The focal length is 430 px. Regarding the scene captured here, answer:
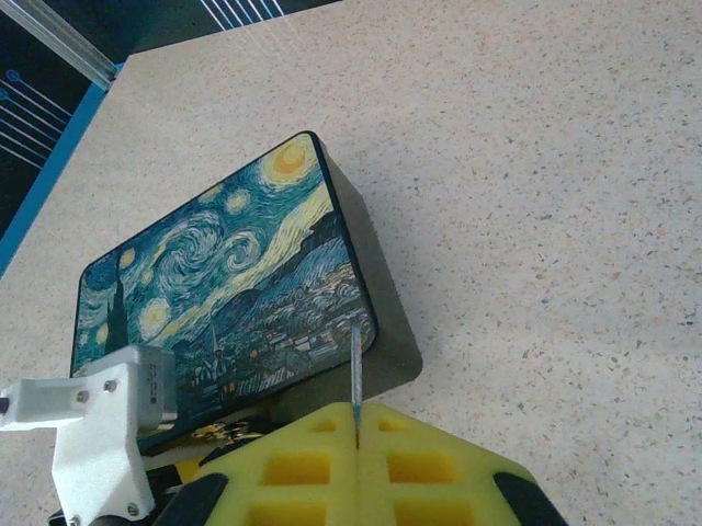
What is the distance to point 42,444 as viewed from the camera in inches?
17.09

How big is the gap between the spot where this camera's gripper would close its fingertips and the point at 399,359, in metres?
0.163

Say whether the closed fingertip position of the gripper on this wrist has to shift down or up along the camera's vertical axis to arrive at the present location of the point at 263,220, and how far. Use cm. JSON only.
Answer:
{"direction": "up", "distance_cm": 6.6}

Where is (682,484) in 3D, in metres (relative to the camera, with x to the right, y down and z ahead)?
(0.163, 0.108, 0.210)

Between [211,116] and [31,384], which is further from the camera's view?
[211,116]

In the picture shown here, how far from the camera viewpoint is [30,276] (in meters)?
0.584

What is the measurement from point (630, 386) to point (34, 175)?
0.883m

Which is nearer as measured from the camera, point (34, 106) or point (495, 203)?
point (495, 203)

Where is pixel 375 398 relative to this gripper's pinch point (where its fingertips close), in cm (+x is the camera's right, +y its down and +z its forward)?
(1.5, 5.6, 20.5)

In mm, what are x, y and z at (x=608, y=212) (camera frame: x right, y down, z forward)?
(167, -36, 277)

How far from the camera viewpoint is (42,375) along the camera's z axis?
0.481 meters

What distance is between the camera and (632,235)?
0.265 metres

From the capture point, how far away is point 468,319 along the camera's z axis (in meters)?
0.291

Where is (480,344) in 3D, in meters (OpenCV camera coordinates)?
(0.084, 0.051, 0.280)

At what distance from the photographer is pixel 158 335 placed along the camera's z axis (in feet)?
0.966

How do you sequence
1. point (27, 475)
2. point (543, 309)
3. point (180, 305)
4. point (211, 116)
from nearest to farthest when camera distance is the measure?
point (543, 309) → point (180, 305) → point (27, 475) → point (211, 116)

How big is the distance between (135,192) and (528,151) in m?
0.468

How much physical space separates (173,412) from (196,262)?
0.115 metres

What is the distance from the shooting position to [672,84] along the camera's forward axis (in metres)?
0.292

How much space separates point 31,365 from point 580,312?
1.886 ft

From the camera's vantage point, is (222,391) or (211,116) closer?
(222,391)

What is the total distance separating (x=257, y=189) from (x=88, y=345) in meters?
0.178

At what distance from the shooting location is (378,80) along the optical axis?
42.6 cm

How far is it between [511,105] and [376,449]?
1.121ft

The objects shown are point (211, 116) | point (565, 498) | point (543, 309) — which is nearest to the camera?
point (565, 498)

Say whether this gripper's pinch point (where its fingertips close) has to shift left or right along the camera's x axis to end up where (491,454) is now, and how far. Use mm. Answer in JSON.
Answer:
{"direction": "right", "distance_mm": 21}

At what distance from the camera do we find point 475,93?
365mm
